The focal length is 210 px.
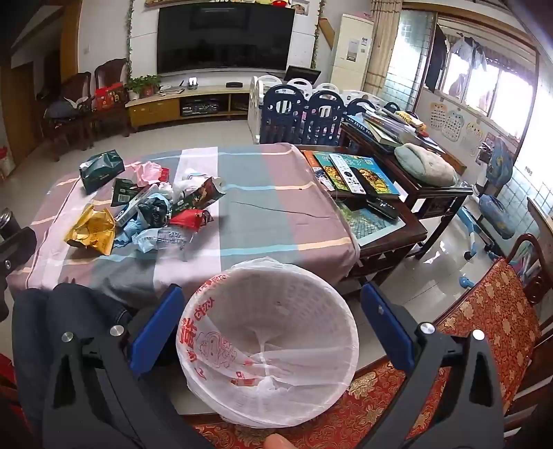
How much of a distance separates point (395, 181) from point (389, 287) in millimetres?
553

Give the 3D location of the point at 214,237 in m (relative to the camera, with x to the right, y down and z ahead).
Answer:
(-0.122, 0.027, 0.429)

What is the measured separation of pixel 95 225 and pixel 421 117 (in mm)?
4287

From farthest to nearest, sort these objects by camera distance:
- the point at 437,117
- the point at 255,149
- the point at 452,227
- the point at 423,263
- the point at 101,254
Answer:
the point at 437,117 > the point at 452,227 > the point at 423,263 > the point at 255,149 > the point at 101,254

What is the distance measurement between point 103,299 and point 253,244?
323mm

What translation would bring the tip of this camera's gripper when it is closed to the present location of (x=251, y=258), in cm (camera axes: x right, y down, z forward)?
(-4.4, 3.0, 27.2)

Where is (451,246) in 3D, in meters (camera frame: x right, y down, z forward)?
(1.348, 0.169, 1.197)

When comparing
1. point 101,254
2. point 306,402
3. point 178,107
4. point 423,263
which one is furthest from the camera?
point 178,107

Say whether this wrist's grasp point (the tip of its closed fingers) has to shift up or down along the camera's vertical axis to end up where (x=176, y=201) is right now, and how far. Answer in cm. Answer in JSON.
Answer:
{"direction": "up", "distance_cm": 8.9}

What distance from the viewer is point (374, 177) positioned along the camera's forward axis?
2.139ft

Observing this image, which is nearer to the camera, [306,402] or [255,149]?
[306,402]

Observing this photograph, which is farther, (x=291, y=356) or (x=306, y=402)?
(x=291, y=356)

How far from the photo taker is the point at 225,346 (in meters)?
0.38

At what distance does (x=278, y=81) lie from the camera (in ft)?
6.58

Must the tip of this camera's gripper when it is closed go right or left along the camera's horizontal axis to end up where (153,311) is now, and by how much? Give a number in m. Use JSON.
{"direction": "left", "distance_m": 0.061}

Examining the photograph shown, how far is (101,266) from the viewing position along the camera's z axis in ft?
1.05

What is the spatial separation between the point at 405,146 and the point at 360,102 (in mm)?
1347

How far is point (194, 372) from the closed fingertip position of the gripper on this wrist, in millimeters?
237

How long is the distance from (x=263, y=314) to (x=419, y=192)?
58.7 cm

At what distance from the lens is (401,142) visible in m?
0.65

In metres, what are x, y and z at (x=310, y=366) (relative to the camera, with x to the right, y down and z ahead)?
(0.070, 0.273, 0.336)

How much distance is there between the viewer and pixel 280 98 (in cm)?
149.5

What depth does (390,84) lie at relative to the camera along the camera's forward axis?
219.1 cm

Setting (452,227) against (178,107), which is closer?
(452,227)

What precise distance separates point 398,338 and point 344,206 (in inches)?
20.58

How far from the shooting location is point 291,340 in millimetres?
446

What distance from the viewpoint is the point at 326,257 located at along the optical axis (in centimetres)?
42.6
